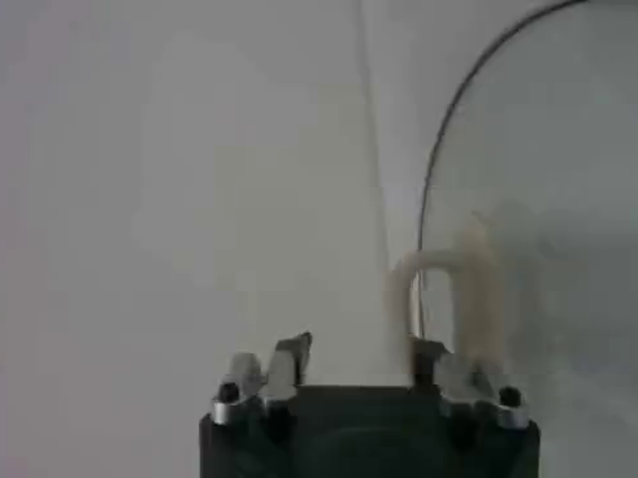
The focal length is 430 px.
**Question:** What's the camera depth reading for pixel 254,21?
a. 18 in
b. 33 in
**Answer:** a

**Question:** Depth of pixel 95,335 from the viewer?
a. 18 in
b. 80 in
c. 38 in
d. 169 in
**Answer:** a

**Question:** distance from camera to pixel 373,86?
a. 11 in
b. 6 in
c. 18 in
d. 4 in
**Answer:** c

**Question:** What's the depth to pixel 357,352?
a. 34 in
b. 19 in
**Answer:** b

